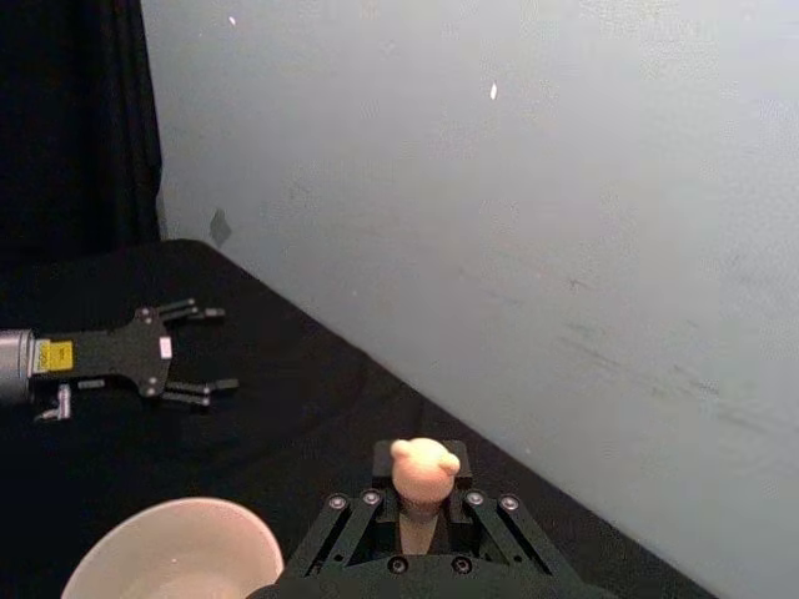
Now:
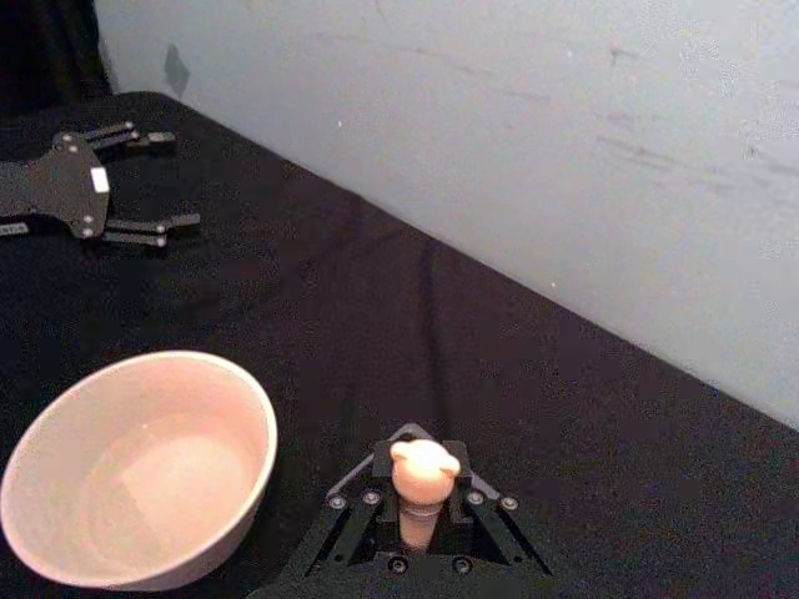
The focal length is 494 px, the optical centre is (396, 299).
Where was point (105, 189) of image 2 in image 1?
[168, 355]
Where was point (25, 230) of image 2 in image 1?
[101, 385]
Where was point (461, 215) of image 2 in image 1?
[451, 381]
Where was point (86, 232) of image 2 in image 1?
[150, 391]
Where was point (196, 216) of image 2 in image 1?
[235, 381]
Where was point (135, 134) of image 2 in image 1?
[195, 309]
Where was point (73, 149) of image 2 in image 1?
[148, 320]
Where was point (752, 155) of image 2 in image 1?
[676, 371]
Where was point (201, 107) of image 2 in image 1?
[236, 259]
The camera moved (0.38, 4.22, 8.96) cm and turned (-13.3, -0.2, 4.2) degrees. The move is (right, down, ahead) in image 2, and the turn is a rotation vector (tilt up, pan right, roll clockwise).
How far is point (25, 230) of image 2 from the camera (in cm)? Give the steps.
In image 1: (101, 385)
Lens distortion: small
With the camera's turn undone = (101, 385) rotated by (13.3, 0.2, -4.2) degrees = (111, 290)
Parallax in x = 111 - 25 = 86 px
Pixels from centre = 111 - 396 = -285 px
Depth = (focal length × move right - pixels from centre × move ahead) / parallax = (494 × 0.38 - (-285) × 8.96) / 86 = (187.72 - (-2553.6)) / 86 = 2741.32 / 86 = 31.9 cm
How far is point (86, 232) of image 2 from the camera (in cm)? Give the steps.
In image 1: (150, 391)
Lens distortion: small
With the camera's turn undone = (150, 391) rotated by (13.3, 0.2, -4.2) degrees = (160, 293)
Parallax in x = 160 - 86 = 74 px
Pixels from centre = 160 - 396 = -236 px
Depth = (focal length × move right - pixels from centre × move ahead) / parallax = (494 × 0.38 - (-236) × 8.96) / 74 = (187.72 - (-2114.56)) / 74 = 2302.28 / 74 = 31.1 cm
